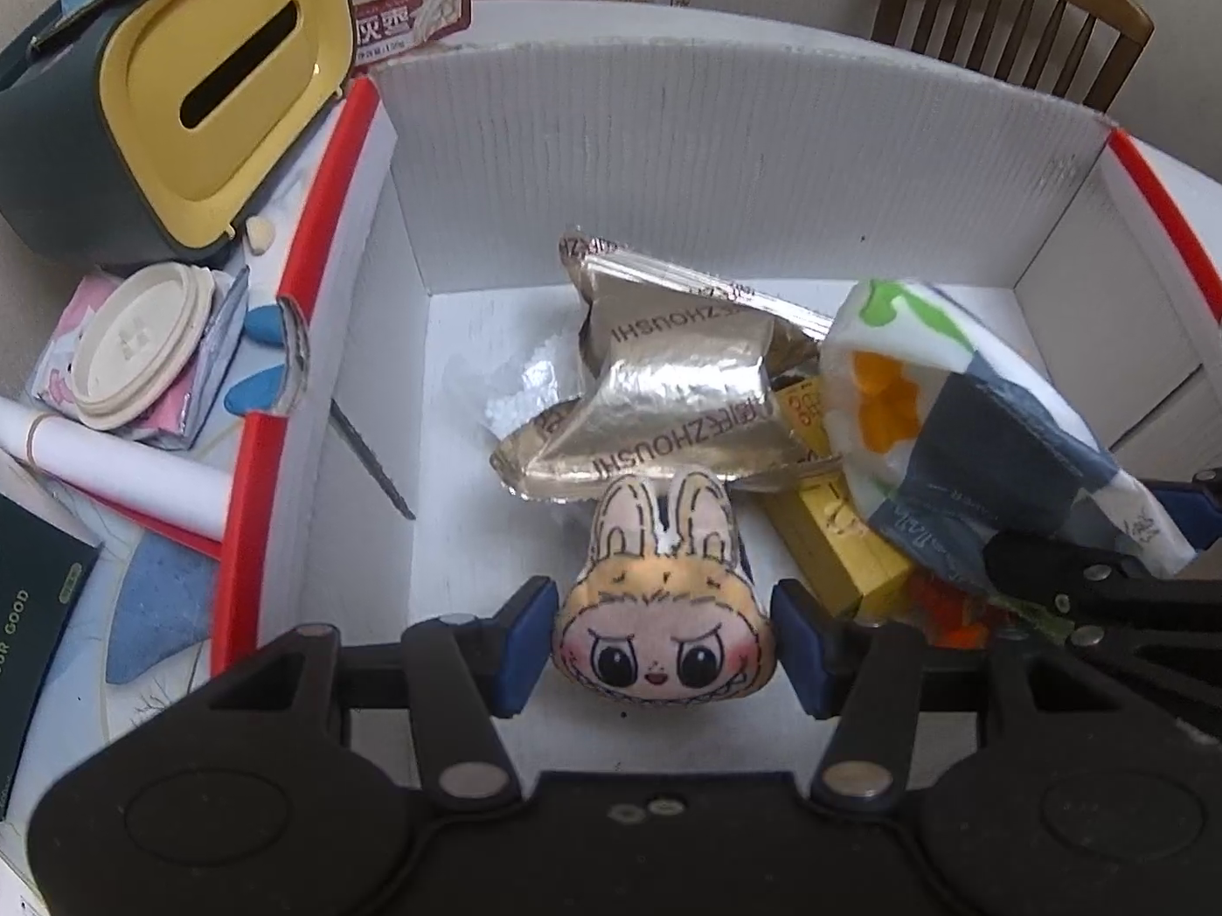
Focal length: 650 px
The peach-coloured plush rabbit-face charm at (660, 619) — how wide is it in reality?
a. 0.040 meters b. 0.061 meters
a

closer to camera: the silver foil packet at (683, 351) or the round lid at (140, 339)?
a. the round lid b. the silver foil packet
b

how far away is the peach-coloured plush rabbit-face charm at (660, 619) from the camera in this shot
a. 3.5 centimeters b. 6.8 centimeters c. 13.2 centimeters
c

